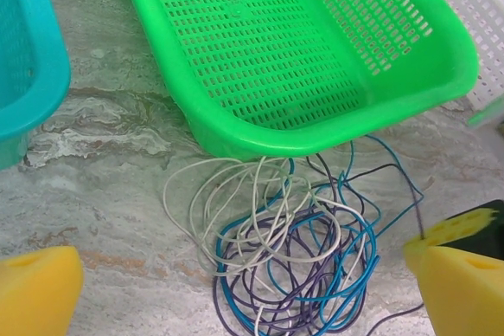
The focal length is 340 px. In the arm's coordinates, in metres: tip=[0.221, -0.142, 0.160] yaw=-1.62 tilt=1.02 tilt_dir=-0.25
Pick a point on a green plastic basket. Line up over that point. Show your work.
Green plastic basket: at (298, 42)
Going straight down, the gripper lands at: (178, 307)
Error right in the picture ~ 0.097 m
Error up in the picture ~ 0.249 m
Picture right, in the arm's axes = (cos(yaw), sin(yaw)) = (cos(-1.62), sin(-1.62)) = (-0.049, -0.999)
Picture up, in the arm's axes = (-sin(yaw), cos(yaw)) = (0.999, -0.049)
Move = error right * picture right + error up * picture up = 0.097 * (-0.049, -0.999) + 0.249 * (0.999, -0.049) = (0.244, -0.109) m
Target = tip + move = (0.221, -0.142) + (0.244, -0.109) = (0.465, -0.251) m
Distance to move = sqrt(0.244**2 + (-0.109)**2) = 0.267 m
Already lined up (within 0.02 m)? 0.267 >= 0.02, so no
